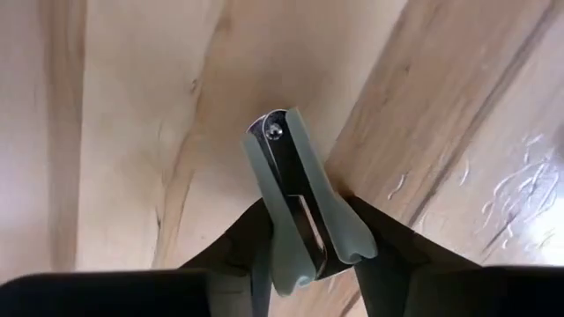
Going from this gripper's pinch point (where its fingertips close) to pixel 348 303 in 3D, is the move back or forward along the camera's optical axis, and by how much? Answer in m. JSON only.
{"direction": "forward", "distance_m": 0.026}

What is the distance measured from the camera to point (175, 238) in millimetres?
129

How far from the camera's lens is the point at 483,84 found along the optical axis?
90 millimetres

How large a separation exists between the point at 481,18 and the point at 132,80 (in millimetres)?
113

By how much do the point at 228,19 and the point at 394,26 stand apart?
5.1 centimetres

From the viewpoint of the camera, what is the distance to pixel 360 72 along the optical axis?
9.2 centimetres

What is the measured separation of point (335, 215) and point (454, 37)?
0.211ft

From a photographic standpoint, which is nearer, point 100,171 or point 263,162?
point 263,162

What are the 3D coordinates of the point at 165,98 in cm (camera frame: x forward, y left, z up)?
(10.2, 4.3, 2.2)

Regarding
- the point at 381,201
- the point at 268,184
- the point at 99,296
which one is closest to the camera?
the point at 99,296

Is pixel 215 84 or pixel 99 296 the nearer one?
pixel 99 296

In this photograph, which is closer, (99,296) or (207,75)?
(99,296)

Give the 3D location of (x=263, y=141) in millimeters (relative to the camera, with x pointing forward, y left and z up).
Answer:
(93, 7, 6)

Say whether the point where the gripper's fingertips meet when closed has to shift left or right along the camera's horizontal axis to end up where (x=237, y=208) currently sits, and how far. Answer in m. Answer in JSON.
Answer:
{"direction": "left", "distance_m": 0.031}

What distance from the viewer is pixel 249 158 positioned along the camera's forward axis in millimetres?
94

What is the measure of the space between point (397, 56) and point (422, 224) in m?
0.068

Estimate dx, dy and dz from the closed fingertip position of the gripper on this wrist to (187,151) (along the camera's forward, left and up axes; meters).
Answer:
(0.002, 0.049, 0.022)

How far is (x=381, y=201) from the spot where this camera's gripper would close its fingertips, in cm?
2.7

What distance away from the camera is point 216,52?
0.093 m

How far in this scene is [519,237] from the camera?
11.3 cm

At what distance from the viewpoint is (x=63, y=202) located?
12.5cm

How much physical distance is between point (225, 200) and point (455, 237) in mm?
96

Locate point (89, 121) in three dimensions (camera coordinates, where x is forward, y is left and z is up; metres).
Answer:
(0.109, 0.076, 0.015)

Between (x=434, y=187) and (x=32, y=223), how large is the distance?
0.178 meters

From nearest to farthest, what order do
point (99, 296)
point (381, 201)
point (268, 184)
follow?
point (99, 296)
point (268, 184)
point (381, 201)

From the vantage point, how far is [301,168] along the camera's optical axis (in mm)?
91

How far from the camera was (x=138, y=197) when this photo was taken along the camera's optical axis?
0.397ft
